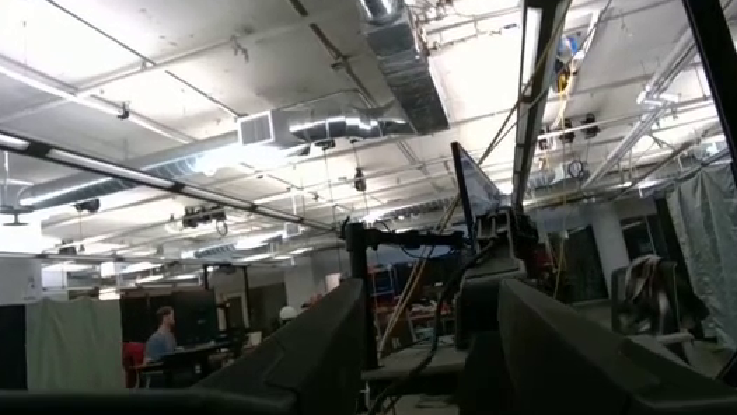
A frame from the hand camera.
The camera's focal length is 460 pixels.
Along the viewing direction, how far away is the spot at pixel [594, 38] in m? Leave out the unit.
Answer:
3.52
Estimate the camera's range to the spot at pixel [580, 42]. Report lengths in m. Leave out the unit.
Answer:
3.45
Where along the depth axis is the spot at pixel [114, 271], counting from the camera in m? Leave out the unit.
Answer:
5.25
What is the distance between the camera and the spot at pixel [582, 212] in m? Leave out the unit.
Answer:
4.96
